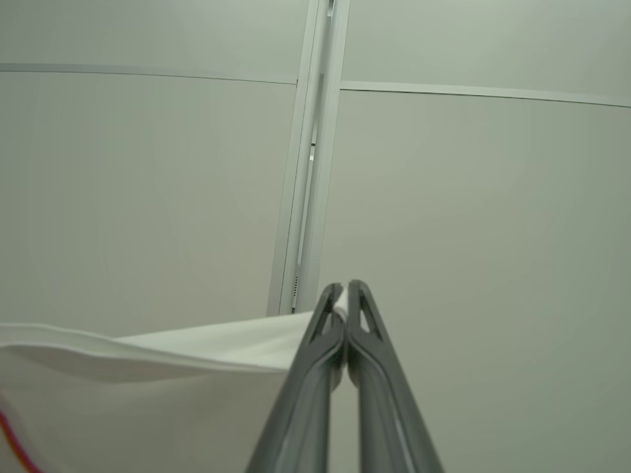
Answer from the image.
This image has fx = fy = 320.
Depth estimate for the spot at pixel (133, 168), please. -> about 17.8 in
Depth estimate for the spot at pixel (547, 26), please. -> about 15.9 in
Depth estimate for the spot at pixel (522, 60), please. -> about 15.8 in
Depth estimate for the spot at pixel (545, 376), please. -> about 14.0 in
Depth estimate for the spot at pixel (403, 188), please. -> about 15.7 in
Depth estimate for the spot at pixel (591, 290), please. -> about 13.9 in
